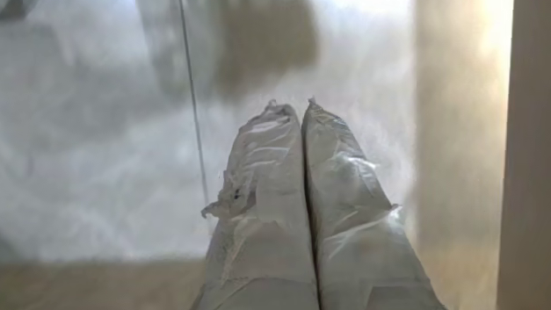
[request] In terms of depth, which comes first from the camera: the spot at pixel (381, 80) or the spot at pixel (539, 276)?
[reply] spot at pixel (539, 276)
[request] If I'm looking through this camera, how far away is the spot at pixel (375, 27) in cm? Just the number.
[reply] 84.4
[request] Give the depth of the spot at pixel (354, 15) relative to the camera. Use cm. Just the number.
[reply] 83.9
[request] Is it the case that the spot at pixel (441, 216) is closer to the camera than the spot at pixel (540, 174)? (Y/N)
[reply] N
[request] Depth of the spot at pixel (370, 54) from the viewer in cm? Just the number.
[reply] 85.8
